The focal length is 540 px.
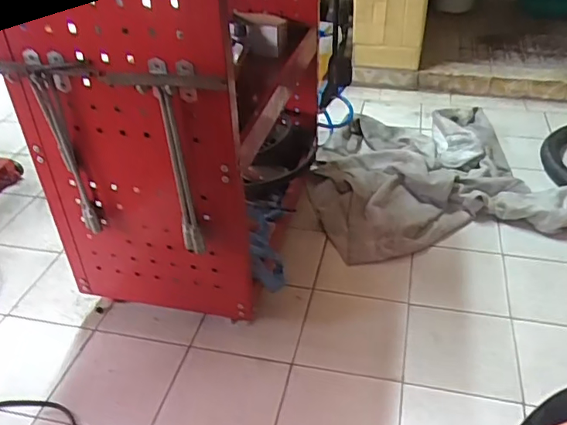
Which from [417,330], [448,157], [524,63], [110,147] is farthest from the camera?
[524,63]

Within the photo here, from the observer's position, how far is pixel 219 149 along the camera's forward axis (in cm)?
80.1

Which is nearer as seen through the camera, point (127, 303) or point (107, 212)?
point (107, 212)

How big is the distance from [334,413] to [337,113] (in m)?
1.05

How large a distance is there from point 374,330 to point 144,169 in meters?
0.54

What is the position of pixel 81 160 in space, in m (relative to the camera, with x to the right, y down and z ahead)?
(-0.331, -0.086, 0.884)

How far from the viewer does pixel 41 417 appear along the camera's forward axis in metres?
0.94

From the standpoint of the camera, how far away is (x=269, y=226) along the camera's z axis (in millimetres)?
1139

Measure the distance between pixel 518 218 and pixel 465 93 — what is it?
0.84 metres

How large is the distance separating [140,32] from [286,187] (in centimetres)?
64.1

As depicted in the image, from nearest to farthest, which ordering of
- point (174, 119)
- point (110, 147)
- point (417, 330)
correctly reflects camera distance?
point (174, 119)
point (110, 147)
point (417, 330)

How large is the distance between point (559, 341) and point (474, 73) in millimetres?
1338

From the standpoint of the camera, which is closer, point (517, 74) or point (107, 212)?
point (107, 212)

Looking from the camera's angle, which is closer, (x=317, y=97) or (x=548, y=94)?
(x=317, y=97)

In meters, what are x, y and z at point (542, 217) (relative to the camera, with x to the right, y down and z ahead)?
(0.619, 0.012, 1.286)

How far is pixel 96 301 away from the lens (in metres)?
1.15

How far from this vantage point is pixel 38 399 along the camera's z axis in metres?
0.98

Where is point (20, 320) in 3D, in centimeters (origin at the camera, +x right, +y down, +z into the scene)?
(-55.4, 22.7, 113.5)

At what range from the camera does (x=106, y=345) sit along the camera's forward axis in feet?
3.49

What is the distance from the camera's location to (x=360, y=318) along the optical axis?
109.3 cm

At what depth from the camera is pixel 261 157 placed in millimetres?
1368

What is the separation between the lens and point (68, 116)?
2.744 ft

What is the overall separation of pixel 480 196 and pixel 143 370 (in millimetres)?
896
